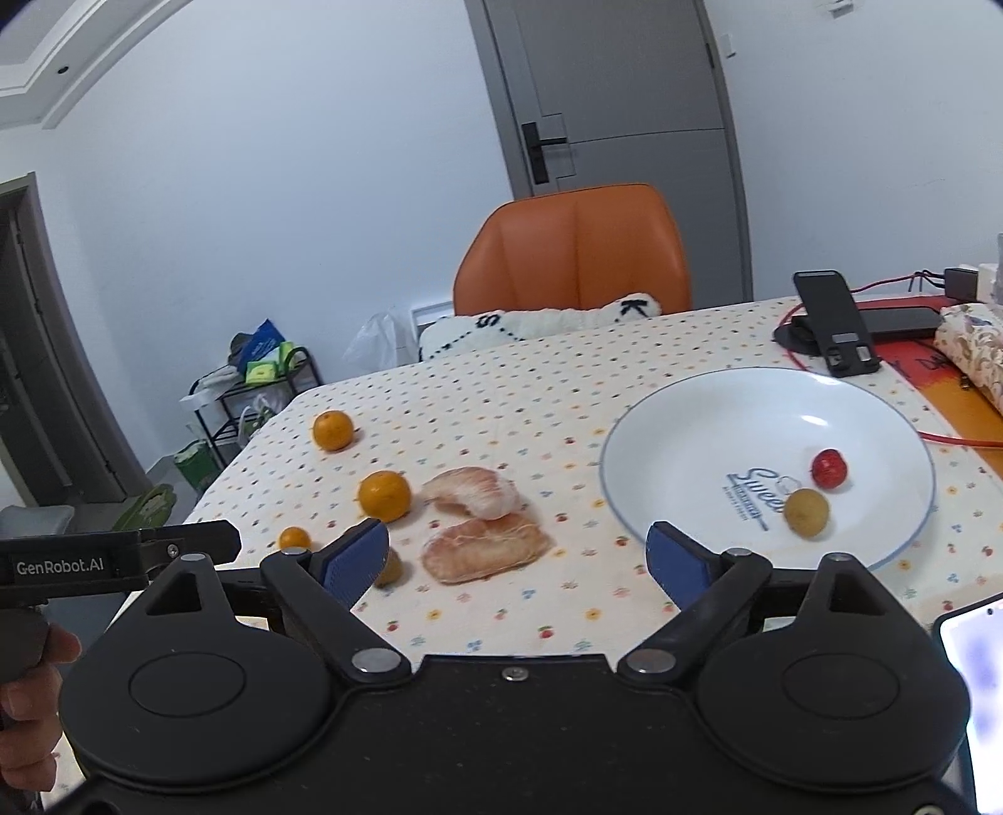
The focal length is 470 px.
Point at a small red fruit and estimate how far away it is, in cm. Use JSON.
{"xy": [830, 471], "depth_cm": 23.2}
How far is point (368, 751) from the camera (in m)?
0.040
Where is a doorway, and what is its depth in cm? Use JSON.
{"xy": [603, 91], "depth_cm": 137.4}
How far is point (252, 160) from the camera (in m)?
1.502
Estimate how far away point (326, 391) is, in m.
0.607
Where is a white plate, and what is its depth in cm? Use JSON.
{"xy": [712, 454], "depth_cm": 29.9}
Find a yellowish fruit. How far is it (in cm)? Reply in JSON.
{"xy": [384, 493], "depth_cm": 31.3}
